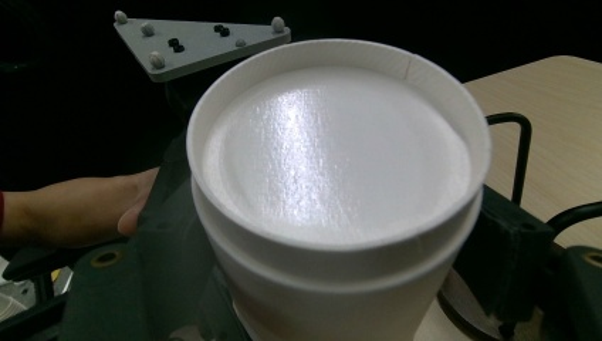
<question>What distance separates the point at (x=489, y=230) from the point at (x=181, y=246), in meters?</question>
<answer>about 0.072 m</answer>
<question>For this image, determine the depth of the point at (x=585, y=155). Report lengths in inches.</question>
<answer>about 13.2 in</answer>
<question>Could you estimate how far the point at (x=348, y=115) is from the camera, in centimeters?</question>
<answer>about 7.5 cm</answer>
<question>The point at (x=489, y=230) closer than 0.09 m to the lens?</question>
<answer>yes</answer>
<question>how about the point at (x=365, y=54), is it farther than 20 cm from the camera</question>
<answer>no</answer>
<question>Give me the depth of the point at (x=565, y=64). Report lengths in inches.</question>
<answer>about 19.7 in</answer>
